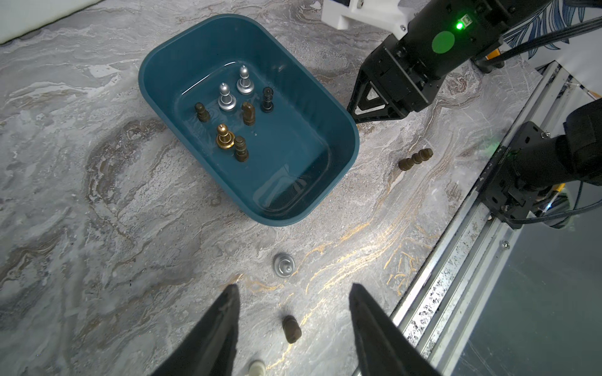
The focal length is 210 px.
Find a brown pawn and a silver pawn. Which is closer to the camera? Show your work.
Brown pawn: pixel (247, 107), depth ≈ 26.2 cm
Silver pawn: pixel (245, 85), depth ≈ 29.6 cm
Depths: 26.2 < 29.6
Answer: brown pawn
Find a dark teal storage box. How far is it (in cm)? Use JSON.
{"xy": [304, 138], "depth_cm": 30.3}
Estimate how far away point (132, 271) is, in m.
0.228
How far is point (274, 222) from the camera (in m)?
0.202
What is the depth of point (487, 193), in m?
0.321
